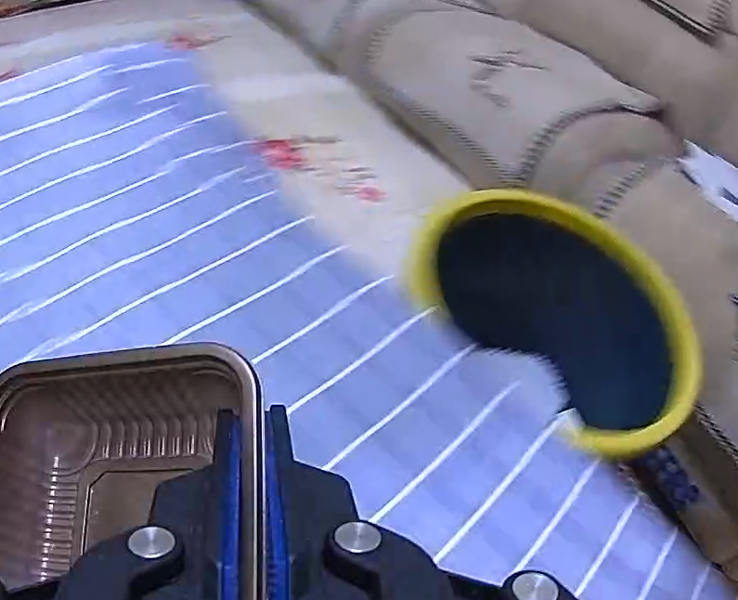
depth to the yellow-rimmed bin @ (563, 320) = 19.3 inches.
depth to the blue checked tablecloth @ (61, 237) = 10.0 inches.
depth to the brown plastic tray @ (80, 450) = 4.6 inches.
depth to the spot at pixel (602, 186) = 39.2 inches.
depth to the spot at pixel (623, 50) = 53.4 inches.
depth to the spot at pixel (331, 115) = 55.7 inches.
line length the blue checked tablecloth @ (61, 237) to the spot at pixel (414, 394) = 7.3 inches.
